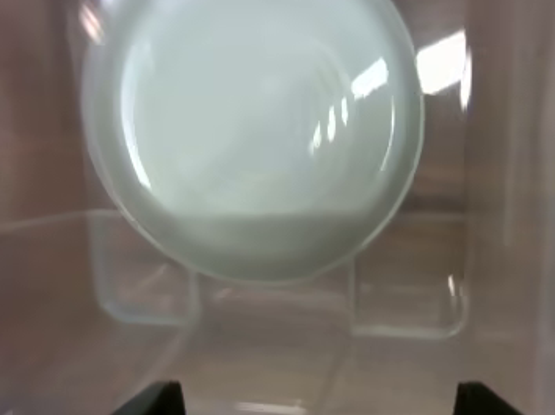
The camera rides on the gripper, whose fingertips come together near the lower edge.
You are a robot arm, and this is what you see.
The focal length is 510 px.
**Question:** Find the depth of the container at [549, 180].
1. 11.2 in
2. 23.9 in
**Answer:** 1

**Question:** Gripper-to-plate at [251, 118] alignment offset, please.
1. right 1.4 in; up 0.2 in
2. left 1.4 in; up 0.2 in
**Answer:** 2

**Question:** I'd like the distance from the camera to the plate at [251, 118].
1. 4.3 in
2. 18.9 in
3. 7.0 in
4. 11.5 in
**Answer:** 4

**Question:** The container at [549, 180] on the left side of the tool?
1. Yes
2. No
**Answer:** 2

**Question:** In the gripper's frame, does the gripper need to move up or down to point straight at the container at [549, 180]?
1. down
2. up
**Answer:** 1

